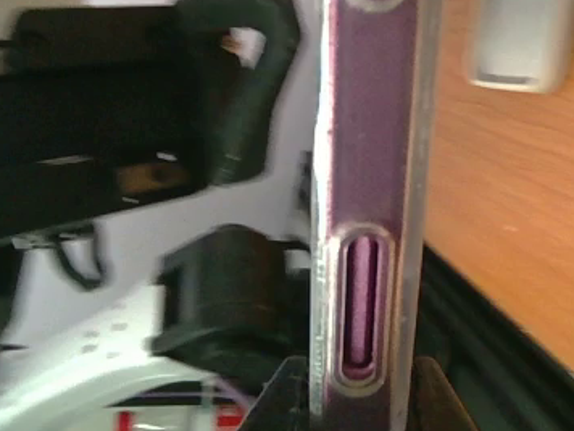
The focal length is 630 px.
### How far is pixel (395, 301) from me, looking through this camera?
6.1 cm

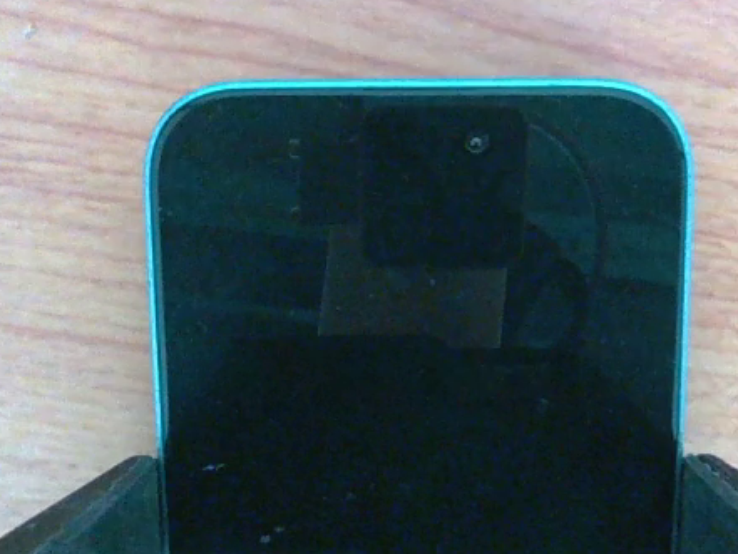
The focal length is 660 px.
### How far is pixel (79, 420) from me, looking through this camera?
10.0 cm

